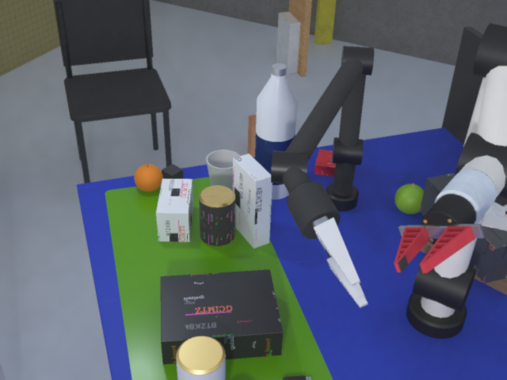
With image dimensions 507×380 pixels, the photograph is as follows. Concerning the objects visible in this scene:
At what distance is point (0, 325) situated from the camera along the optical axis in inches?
94.49

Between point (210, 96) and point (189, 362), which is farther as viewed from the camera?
point (210, 96)

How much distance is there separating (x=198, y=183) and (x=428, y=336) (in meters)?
0.645

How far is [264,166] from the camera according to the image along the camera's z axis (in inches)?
56.90

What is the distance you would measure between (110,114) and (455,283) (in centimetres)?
200.0

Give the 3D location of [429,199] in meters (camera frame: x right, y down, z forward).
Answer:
(0.374, 0.021, 1.379)

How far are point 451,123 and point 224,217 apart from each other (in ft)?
2.546

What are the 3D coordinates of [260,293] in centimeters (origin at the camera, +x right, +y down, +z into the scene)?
(1.2, 18.5, 116.0)

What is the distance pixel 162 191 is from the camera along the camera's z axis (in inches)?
54.05

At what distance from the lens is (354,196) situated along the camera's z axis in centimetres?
145.0

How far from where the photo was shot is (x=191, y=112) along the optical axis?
3752 mm

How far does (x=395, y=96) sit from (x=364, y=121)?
1.284 feet

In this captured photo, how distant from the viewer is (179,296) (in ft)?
3.769

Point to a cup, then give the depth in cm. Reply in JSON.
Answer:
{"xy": [221, 161], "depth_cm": 151.2}

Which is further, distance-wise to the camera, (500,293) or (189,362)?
(500,293)

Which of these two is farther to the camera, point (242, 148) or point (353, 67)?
point (242, 148)

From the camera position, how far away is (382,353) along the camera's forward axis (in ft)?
3.710

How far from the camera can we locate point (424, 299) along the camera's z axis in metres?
1.164
